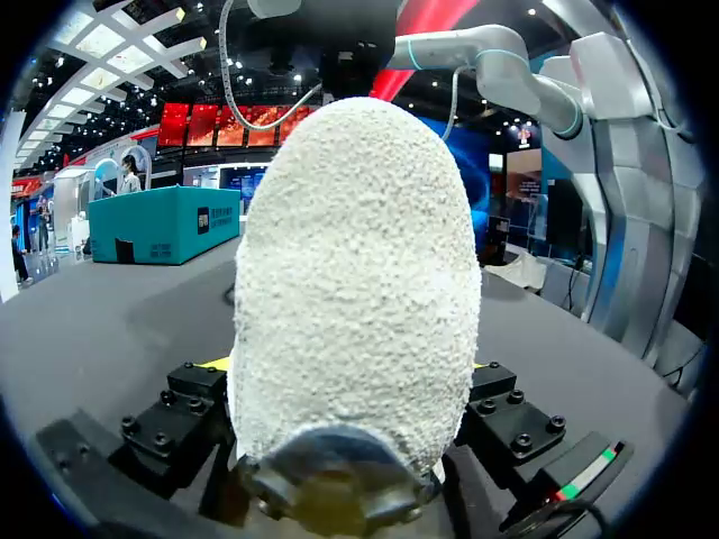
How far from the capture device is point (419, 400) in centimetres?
4.8

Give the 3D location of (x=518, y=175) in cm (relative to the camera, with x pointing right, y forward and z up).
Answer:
(356.4, 388.2, 199.3)

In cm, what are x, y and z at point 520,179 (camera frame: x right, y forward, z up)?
(357.4, 383.6, 190.0)

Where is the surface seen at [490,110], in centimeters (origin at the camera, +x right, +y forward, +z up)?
(348.9, 423.4, 398.6)

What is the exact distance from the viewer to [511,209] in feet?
13.645

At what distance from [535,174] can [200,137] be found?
295.82 inches

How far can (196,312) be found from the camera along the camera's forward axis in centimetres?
20.4

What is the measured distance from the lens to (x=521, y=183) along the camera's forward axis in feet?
12.519

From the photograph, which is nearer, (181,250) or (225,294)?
(225,294)

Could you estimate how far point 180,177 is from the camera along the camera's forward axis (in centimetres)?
436.8

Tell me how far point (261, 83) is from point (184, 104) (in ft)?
6.820

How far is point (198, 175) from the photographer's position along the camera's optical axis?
4.518m

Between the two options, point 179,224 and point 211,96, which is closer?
point 179,224

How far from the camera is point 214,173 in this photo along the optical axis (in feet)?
15.196

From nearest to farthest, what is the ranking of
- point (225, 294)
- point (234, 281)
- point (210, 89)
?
point (225, 294) < point (234, 281) < point (210, 89)

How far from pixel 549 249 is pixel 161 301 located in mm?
2240

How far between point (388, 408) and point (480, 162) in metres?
3.662

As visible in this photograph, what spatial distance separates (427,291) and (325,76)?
200mm

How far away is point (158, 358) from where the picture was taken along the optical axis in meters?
0.125

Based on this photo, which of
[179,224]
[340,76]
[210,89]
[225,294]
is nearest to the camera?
[340,76]

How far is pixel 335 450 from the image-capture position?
0.042m

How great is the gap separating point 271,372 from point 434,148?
73mm

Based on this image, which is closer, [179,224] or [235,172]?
[179,224]
